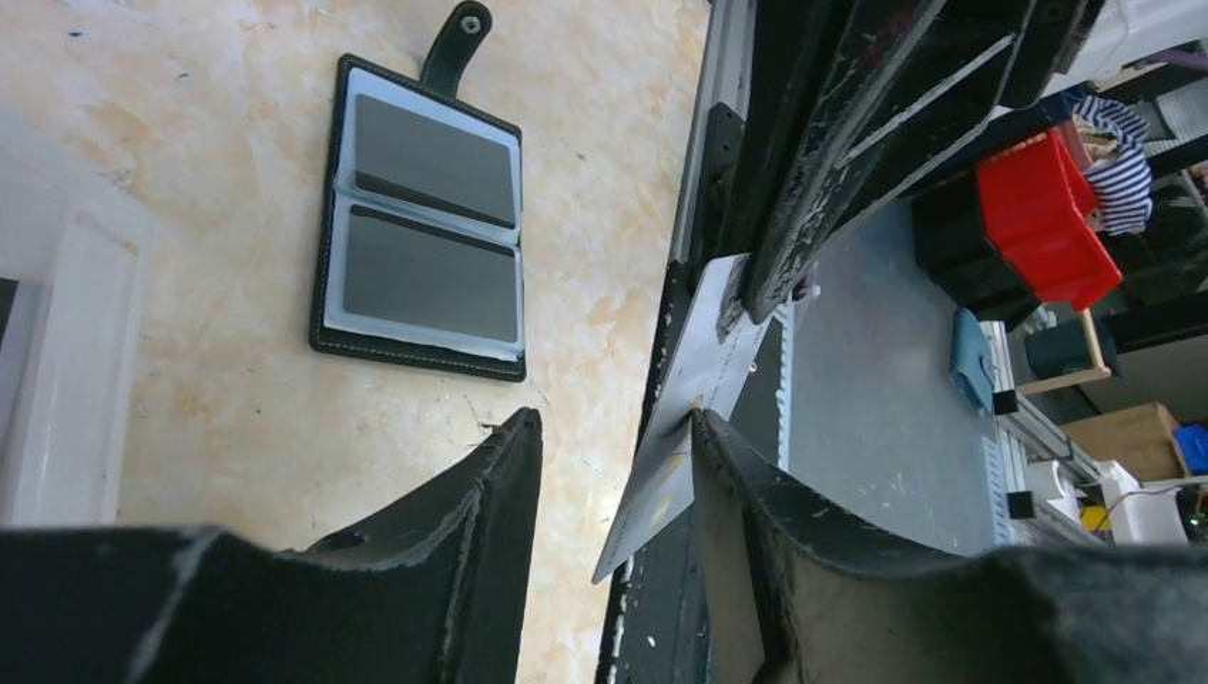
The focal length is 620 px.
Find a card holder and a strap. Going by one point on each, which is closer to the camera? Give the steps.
Card holder: at (416, 299), depth ~ 28.1 cm
Strap: at (463, 32), depth ~ 32.4 cm
Comparison: 28.1 < 32.4
Answer: card holder
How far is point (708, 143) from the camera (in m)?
0.492
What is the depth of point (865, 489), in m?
0.496
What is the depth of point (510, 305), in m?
0.314
